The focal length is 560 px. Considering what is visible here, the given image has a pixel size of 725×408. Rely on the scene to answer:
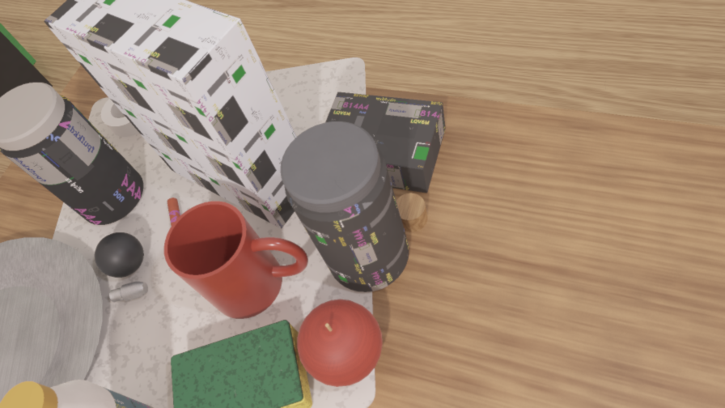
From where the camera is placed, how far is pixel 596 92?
130.9 centimetres

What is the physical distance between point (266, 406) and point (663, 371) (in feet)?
0.958

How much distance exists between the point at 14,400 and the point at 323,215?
0.216 meters

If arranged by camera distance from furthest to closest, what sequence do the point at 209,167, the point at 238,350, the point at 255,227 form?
the point at 255,227 → the point at 209,167 → the point at 238,350

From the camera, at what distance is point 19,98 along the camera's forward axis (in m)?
0.482

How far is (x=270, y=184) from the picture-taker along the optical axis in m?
0.490

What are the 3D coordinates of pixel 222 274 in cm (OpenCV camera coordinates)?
(-10.6, 5.3, 42.2)

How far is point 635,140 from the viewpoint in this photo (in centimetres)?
50.9

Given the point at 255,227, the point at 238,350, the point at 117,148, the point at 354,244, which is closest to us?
the point at 354,244

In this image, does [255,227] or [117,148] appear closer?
[255,227]

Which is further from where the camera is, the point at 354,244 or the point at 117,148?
the point at 117,148

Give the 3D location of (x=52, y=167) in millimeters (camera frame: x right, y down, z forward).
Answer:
(-270, -32, 488)

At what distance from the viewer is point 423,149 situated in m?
0.499

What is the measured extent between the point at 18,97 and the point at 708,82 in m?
1.342

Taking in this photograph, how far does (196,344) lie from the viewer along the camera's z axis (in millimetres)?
490

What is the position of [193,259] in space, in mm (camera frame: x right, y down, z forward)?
(-144, 47, 480)

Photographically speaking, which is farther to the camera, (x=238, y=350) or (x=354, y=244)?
(x=238, y=350)

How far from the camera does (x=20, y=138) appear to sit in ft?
1.501

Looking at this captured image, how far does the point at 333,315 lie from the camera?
0.415m

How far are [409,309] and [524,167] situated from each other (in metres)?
0.172

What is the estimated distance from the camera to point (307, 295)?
0.493 meters

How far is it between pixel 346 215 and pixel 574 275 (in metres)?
0.208

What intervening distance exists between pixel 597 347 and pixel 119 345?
405 millimetres
